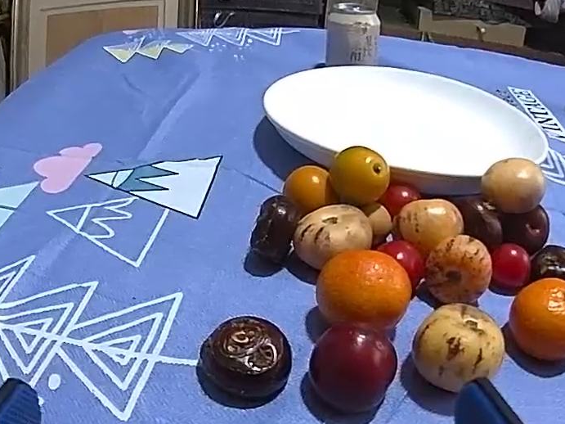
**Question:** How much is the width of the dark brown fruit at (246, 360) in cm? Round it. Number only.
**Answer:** 4

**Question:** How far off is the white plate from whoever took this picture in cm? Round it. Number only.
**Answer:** 46

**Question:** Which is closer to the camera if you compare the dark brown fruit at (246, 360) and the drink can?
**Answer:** dark brown fruit

